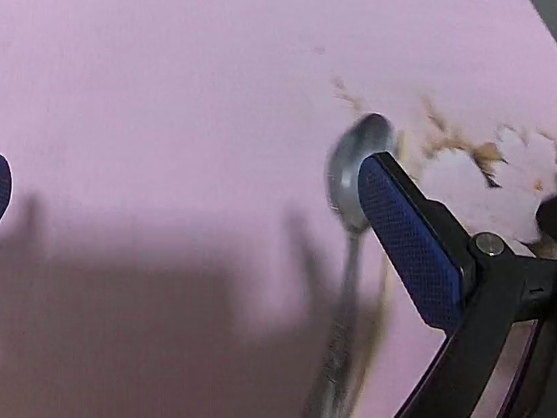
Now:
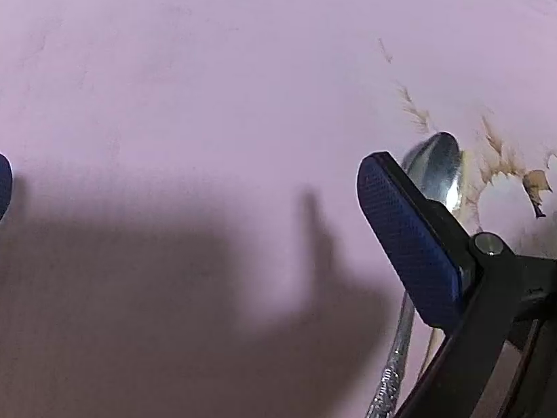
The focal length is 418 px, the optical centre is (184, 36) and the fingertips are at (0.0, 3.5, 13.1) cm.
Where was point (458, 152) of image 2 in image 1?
[392, 131]
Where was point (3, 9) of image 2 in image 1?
out of view
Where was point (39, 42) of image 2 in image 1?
out of view
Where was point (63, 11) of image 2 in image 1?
[22, 35]
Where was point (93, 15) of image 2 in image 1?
[47, 38]
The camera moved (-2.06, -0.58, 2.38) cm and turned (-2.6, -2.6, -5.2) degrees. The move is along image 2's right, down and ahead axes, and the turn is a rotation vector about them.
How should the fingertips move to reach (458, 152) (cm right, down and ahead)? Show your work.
Same point in image 1: (392, 131)
Lens distortion: too large to triangulate
Estimated depth ≈ 15.5 cm
Right of the camera ≈ 12.5 cm
Down from the camera ≈ 5.3 cm
Offset = (right, down, depth) - fingertips = (12.5, 5.3, 15.5) - (0.0, 3.5, 13.1) = (12.5, 1.8, 2.4) cm
Between the fingers? no
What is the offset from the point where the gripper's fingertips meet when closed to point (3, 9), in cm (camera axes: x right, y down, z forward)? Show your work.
Same point in image 1: out of view, so can't triangulate
Estimated depth ≈ 16.2 cm
Right of the camera ≈ -7.5 cm
Down from the camera ≈ -1.1 cm
Offset = (right, down, depth) - fingertips = (-7.5, -1.1, 16.2) - (0.0, 3.5, 13.1) = (-7.5, -4.6, 3.1) cm
Between the fingers? no
